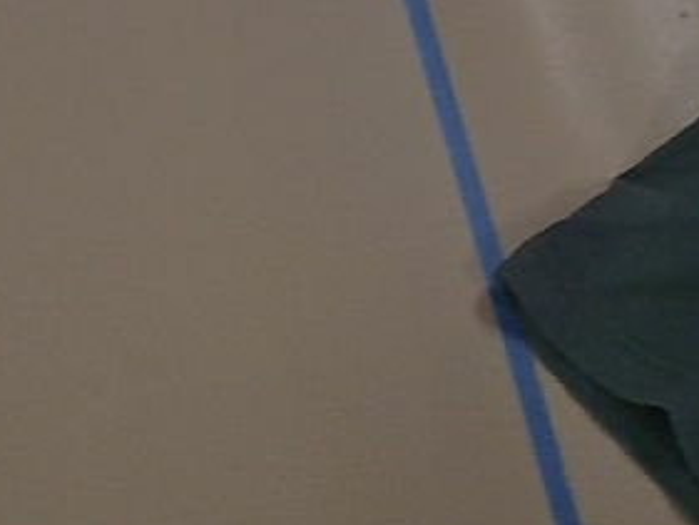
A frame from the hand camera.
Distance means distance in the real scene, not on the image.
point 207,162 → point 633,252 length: 17.9 centimeters
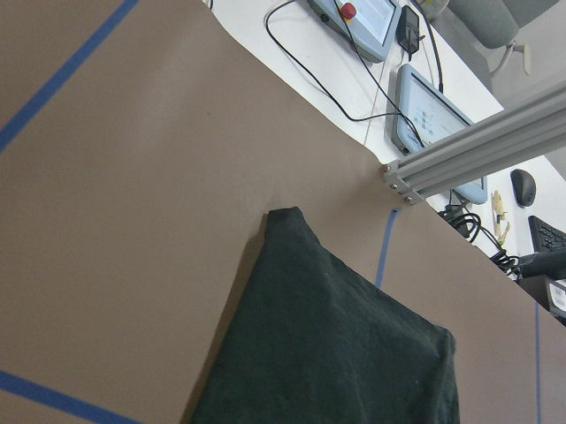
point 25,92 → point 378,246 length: 40.7 centimeters
